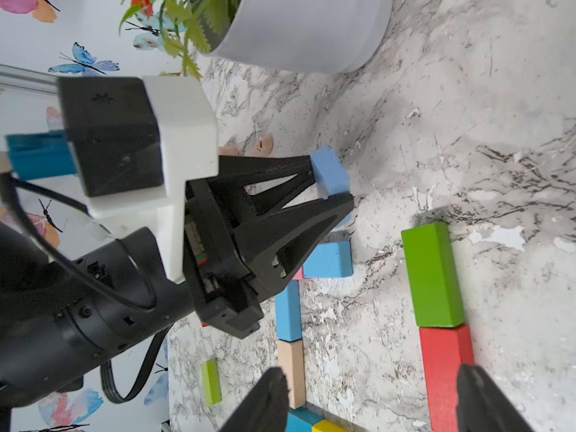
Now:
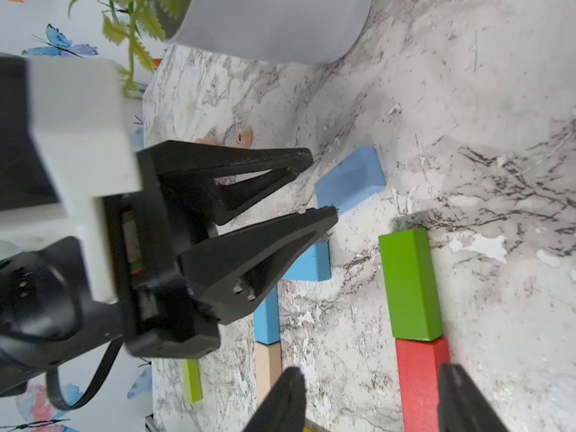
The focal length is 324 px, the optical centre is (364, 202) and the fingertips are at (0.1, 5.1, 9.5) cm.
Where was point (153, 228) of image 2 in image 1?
[210, 221]
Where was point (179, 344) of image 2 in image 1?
[237, 314]
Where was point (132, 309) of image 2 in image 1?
[199, 284]
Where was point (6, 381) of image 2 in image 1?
[85, 363]
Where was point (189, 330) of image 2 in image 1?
[243, 301]
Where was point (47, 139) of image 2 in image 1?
[166, 131]
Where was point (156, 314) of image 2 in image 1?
[218, 288]
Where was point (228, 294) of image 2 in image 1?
[268, 267]
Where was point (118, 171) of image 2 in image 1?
[207, 158]
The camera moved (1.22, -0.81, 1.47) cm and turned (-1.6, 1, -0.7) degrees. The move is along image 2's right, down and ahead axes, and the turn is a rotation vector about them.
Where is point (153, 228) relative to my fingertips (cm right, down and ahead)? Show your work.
Match in image 1: (210, 221)
Lens distortion: small
Corrected for the turn = (210, 221) rotated by (1.6, -1, 0.7) degrees = (203, 210)
Parallax in x = 203 - 153 = 50 px
Pixels from centre = 203 - 364 = -161 px
Depth = (focal length * move right - pixels from centre * move ahead) / parallax = (324 * 1.22 - (-161) * 1.47) / 50 = (395.28 - (-236.67)) / 50 = 631.95 / 50 = 12.6 cm
Right of the camera = (x - centre x) * depth / focal length = (153 - 364) * 12.6 / 324 = -8.2 cm
Down from the camera = (y - centre y) * depth / focal length = (228 - 202) * 12.6 / 324 = 1.0 cm
From the fingertips = (right, down, depth) - fingertips = (-8.2, 1.0, 12.6) - (0.1, 5.1, 9.5) = (-8.3, -4.1, 3.1) cm
Is that point where the fingertips would close? no
